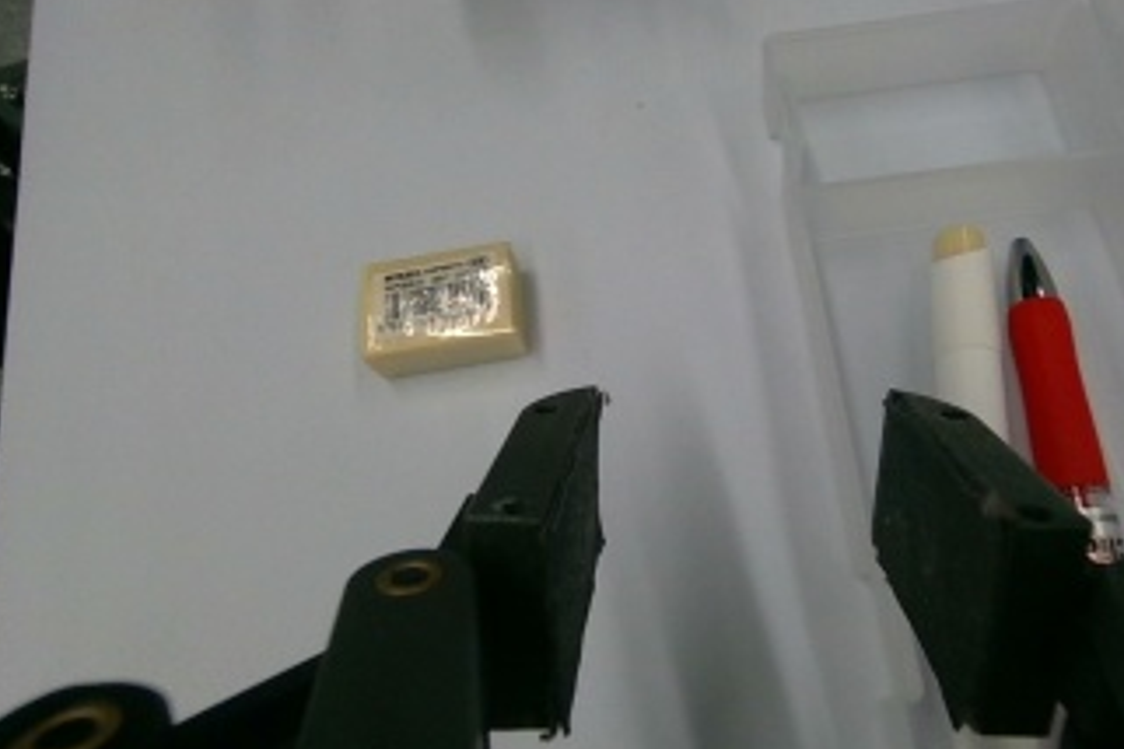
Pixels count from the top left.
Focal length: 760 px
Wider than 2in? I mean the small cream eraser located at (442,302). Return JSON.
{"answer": false}
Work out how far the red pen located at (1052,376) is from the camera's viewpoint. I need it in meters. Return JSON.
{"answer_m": 0.144}
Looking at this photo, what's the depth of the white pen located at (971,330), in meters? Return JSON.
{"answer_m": 0.149}
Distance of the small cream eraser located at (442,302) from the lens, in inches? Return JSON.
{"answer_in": 6.2}
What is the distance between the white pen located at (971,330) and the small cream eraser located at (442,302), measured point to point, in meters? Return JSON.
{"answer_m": 0.107}
